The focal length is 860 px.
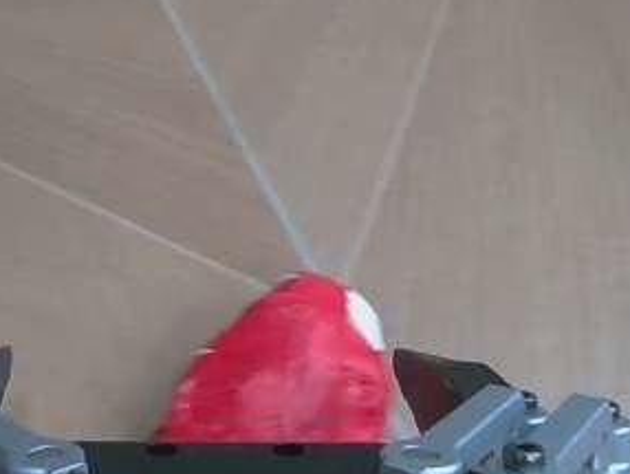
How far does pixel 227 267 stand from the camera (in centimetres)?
29.6

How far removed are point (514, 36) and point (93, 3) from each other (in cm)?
20.2

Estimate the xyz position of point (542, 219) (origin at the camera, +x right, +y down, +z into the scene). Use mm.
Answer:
(88, -8, 359)

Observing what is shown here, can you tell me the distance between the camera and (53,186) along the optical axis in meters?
0.292

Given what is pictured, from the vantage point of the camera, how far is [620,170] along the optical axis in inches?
15.42

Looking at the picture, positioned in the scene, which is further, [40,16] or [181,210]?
[40,16]

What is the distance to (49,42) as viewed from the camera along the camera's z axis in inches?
13.04

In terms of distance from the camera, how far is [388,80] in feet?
1.250

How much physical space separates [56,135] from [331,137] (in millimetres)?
110

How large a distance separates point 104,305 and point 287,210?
8.1 centimetres

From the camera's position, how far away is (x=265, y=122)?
343mm

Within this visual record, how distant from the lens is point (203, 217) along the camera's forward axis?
30.6cm

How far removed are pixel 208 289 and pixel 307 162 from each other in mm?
75

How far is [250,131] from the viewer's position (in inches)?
13.28

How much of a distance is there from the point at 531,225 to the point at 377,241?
0.068 meters

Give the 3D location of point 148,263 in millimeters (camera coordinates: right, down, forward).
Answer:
(-56, 9, 287)

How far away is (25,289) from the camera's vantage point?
0.265 m

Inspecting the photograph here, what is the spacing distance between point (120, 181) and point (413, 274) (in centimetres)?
11.0

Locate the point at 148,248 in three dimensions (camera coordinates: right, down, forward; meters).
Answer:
(-0.057, 0.004, 0.290)
